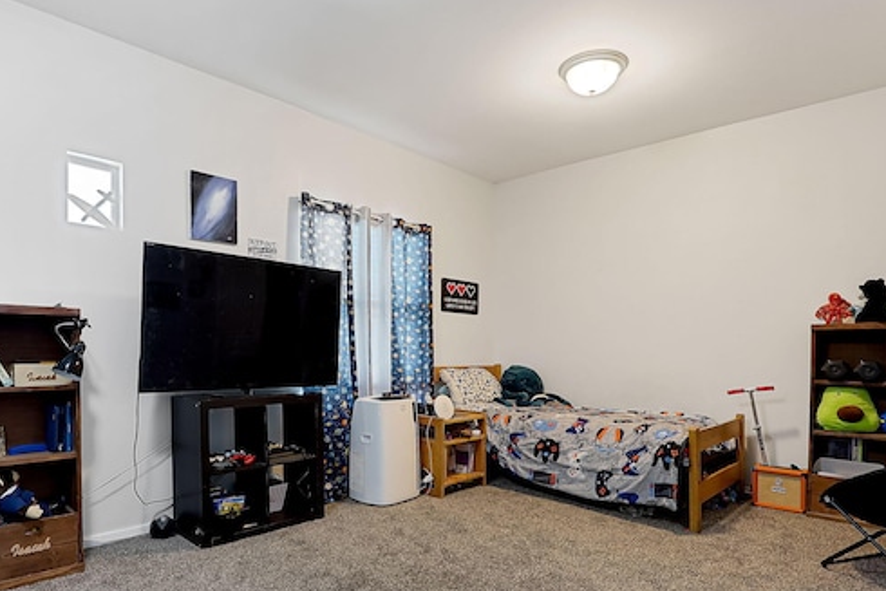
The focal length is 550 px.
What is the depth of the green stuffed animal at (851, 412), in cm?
317.8
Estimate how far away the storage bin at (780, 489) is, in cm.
341.4
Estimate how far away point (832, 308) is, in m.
3.334
